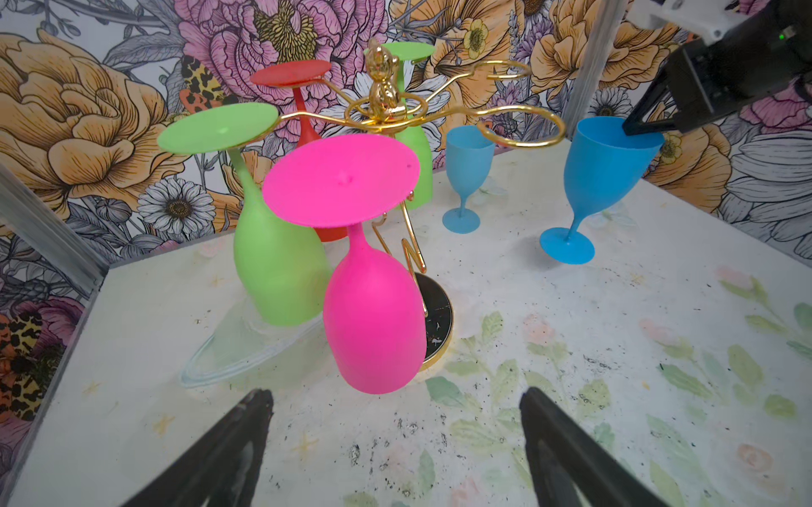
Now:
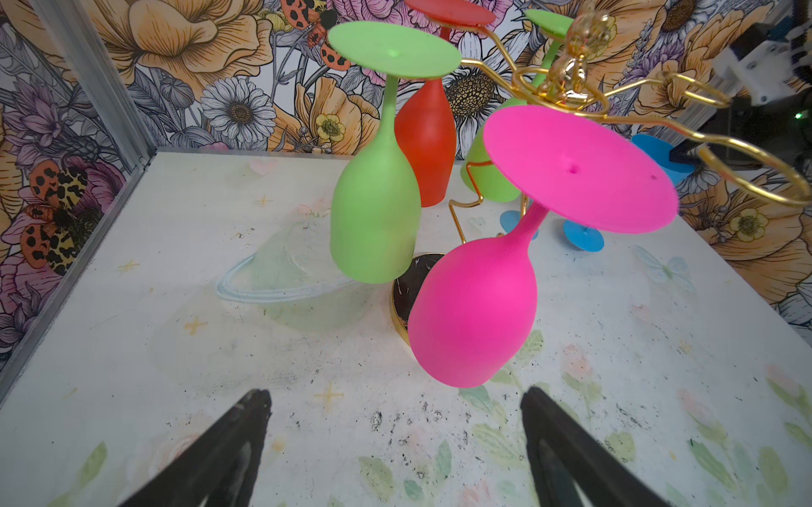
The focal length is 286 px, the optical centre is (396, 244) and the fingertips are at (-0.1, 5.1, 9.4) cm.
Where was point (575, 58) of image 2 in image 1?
[380, 83]
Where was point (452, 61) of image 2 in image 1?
[269, 121]
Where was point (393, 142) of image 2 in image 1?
[260, 197]
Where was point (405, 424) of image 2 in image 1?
[383, 447]
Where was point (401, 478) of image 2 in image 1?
[388, 503]
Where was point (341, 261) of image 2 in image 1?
[265, 315]
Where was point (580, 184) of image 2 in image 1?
[354, 190]
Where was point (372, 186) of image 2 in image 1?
[259, 241]
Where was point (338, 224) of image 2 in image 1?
[249, 284]
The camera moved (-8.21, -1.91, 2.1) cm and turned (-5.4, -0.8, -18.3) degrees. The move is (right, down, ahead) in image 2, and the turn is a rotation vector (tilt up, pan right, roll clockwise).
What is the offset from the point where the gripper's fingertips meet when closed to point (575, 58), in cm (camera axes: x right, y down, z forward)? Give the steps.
Match in image 1: (380, 83)
Lens distortion: small
With the camera's turn undone = (380, 83) rotated by (5.4, 0.8, 18.3) degrees = (442, 50)
Shift in x = 442 - 575 = -133 px
Pixels from centre = 442 - 396 = 46 px
Depth = (focal length * move right - pixels from centre * move ahead) / shift = (286 * (-8.21) - 46 * 2.1) / (-133) = (-2348.06 - 96.6) / (-133) = -2444.66 / (-133) = 18.4 cm
Right of the camera ≈ 11.6 cm
Down from the camera ≈ -11.2 cm
From the fingertips = (right, down, depth) - fingertips = (11.6, -11.2, 18.4) - (-0.1, 5.1, 9.4) = (11.7, -16.3, 9.0) cm
If I closed now, would that point be between the fingertips? no
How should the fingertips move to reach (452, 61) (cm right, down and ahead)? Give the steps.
Match in image 1: (269, 121)
Lens distortion: small
With the camera's turn undone = (269, 121) rotated by (5.4, 0.8, 18.3) degrees = (319, 53)
Shift in x = 319 - 452 = -133 px
Pixels from centre = 319 - 396 = -77 px
Depth = (focal length * move right - pixels from centre * move ahead) / shift = (286 * (-8.21) - (-77) * 2.1) / (-133) = (-2348.06 - (-161.7)) / (-133) = -2186.36 / (-133) = 16.4 cm
Right of the camera ≈ 3.3 cm
Down from the camera ≈ -9.8 cm
From the fingertips = (right, down, depth) - fingertips = (3.3, -9.8, 16.4) - (-0.1, 5.1, 9.4) = (3.4, -14.9, 7.0) cm
If I closed now, would that point be between the fingertips? no
